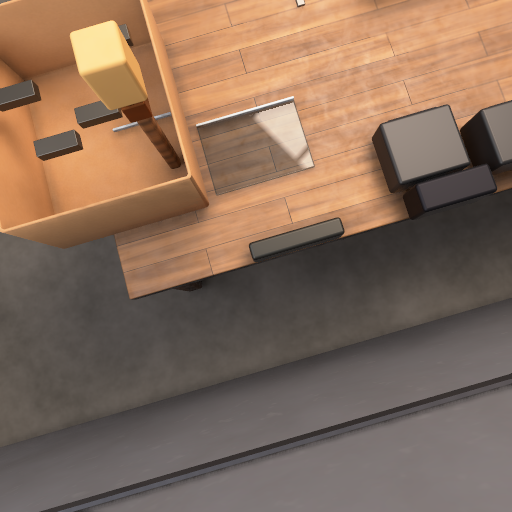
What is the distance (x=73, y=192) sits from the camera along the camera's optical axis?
1209mm

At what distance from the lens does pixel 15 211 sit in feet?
3.271

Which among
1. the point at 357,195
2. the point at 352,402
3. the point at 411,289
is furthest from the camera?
the point at 411,289

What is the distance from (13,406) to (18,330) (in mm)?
342

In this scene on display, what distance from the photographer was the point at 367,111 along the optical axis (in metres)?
1.216

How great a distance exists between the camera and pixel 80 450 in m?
1.315

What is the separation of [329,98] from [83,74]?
77.2cm

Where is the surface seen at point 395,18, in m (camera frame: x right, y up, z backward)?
(0.423, 0.720, -1.248)

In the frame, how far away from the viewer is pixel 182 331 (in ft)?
6.212

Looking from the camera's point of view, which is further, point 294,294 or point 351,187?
point 294,294

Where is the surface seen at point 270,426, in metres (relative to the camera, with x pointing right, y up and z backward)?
(0.034, -0.404, -0.976)

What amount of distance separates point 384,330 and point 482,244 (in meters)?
0.604

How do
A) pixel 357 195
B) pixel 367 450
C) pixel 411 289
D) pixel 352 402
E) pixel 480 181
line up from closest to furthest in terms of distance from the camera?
pixel 367 450 → pixel 352 402 → pixel 480 181 → pixel 357 195 → pixel 411 289

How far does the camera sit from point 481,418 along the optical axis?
679 millimetres

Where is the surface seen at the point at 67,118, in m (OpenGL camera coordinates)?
(-0.566, 0.413, -1.236)

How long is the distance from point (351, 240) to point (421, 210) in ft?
2.765

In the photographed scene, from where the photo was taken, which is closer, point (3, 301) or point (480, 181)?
point (480, 181)

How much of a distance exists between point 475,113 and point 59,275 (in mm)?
1808

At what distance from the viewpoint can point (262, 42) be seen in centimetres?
125.3

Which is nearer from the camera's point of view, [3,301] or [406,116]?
[406,116]

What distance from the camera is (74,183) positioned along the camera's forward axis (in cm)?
121.2

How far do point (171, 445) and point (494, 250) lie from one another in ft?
5.363

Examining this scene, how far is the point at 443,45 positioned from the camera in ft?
4.044
